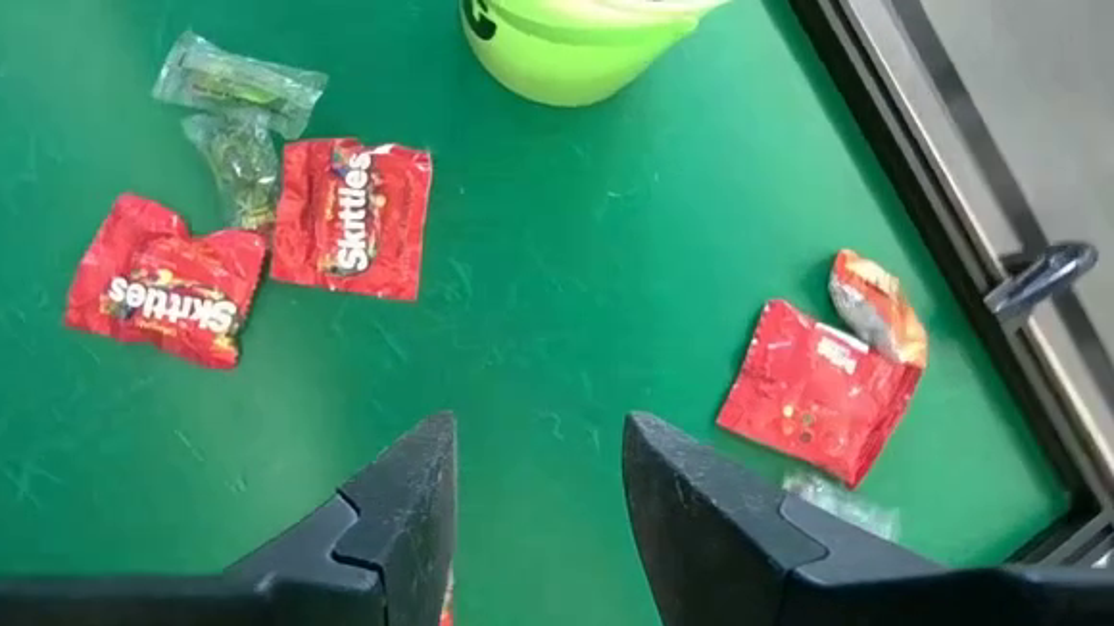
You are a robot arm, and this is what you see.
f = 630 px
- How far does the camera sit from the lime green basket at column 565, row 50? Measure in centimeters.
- Around 27.3 cm.
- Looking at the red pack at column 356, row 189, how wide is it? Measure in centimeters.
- That'd be about 7.2 cm.
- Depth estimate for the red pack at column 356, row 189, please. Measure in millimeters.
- Somewhere near 313 mm.
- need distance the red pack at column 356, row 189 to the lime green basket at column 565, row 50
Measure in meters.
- That's roughly 0.119 m.
